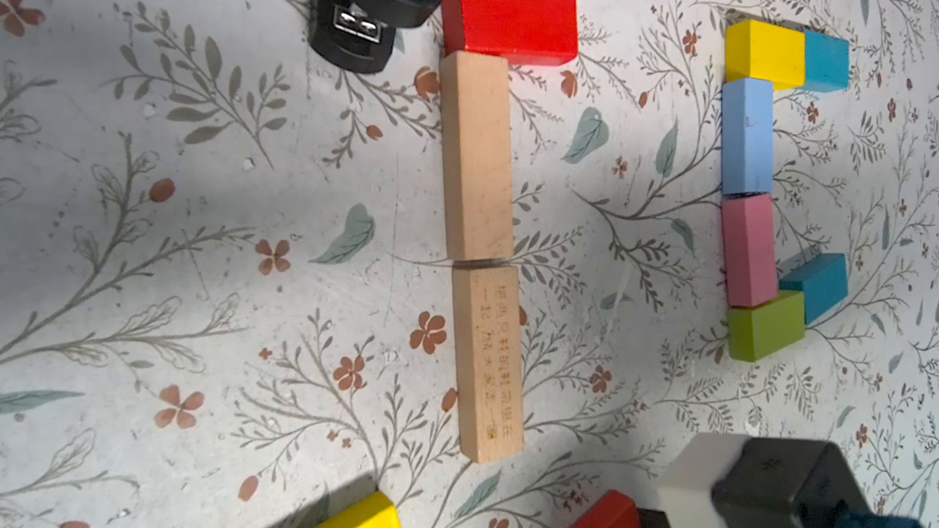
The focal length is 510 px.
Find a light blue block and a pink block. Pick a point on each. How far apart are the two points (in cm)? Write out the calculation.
Light blue block: pixel (744, 95), depth ≈ 28.8 cm
Pink block: pixel (750, 252), depth ≈ 29.5 cm
Gap in the image plane ≈ 8.3 cm
Depth gap = 29.5 - 28.8 = 0.7 cm
Total distance = √(gap in the image plane² + depth gap²) = √(8.3² + 0.7²) = 8.3 cm
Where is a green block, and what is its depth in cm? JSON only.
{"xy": [765, 328], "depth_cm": 30.8}
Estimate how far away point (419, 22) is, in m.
0.156
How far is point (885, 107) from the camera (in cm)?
40.8
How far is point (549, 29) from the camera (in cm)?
21.2
